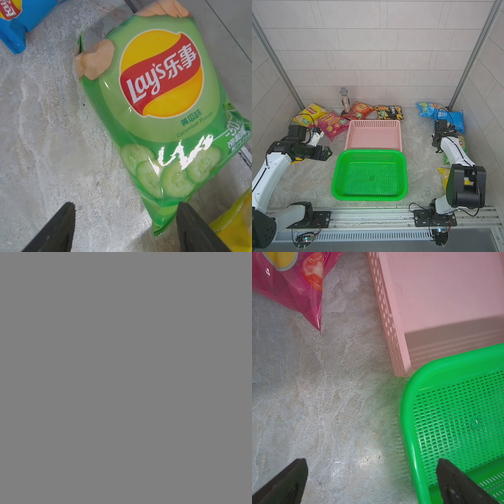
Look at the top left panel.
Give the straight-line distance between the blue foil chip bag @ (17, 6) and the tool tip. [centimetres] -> 19.8 centimetres
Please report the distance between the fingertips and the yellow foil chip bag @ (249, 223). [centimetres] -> 15.0 centimetres
